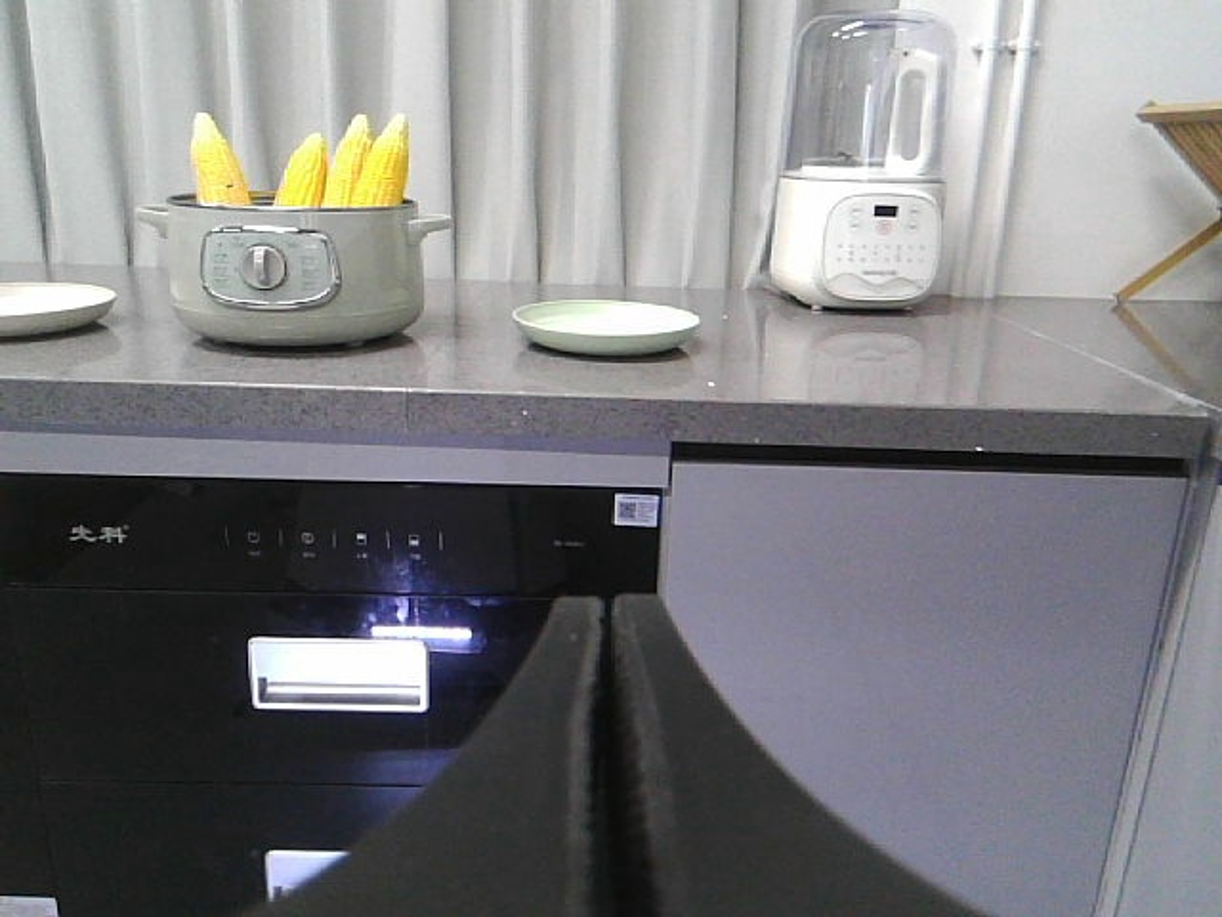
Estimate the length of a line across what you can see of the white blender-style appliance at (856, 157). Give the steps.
Actual span ≈ 21.5 cm
Opposite edges: (786, 153), (941, 163)
Apparent span = sqrt((941 - 786)^2 + (163 - 153)^2) = 155 px
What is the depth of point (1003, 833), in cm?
95.7
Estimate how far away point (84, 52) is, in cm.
130.2
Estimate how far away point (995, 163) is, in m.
1.35
